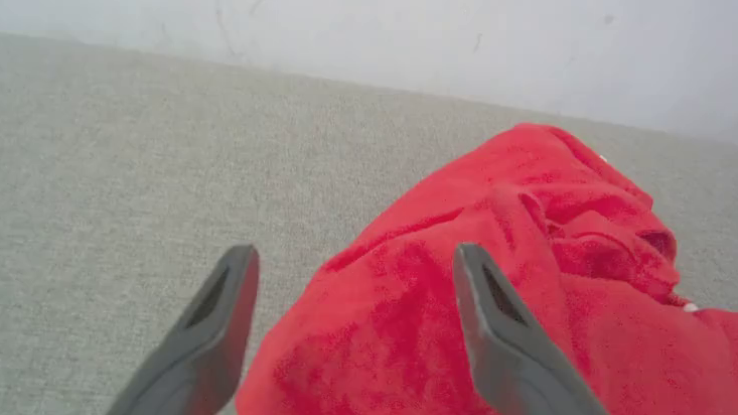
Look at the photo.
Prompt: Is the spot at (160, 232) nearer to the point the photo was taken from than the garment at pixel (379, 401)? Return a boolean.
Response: false

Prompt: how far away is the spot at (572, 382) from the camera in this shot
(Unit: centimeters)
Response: 7.2

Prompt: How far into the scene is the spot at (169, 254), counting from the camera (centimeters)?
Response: 22.0

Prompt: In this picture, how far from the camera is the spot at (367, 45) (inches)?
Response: 20.7

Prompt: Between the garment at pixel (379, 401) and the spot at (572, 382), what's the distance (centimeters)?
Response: 7.9

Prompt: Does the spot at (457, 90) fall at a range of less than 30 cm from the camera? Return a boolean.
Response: false

